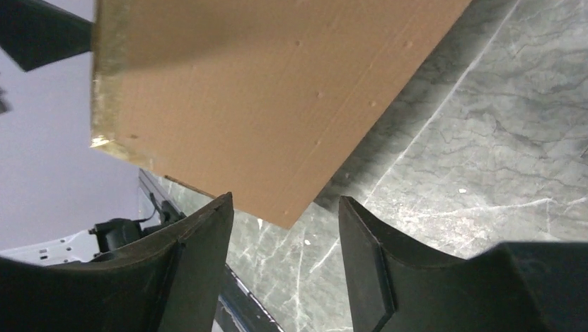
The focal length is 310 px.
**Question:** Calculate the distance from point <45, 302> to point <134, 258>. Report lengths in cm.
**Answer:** 3 cm

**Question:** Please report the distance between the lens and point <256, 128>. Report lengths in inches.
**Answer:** 9 in

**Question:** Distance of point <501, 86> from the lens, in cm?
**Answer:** 18 cm

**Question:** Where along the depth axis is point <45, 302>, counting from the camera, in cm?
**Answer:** 4 cm

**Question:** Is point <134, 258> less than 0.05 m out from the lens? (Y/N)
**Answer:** N

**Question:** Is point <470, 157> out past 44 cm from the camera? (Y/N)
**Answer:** N

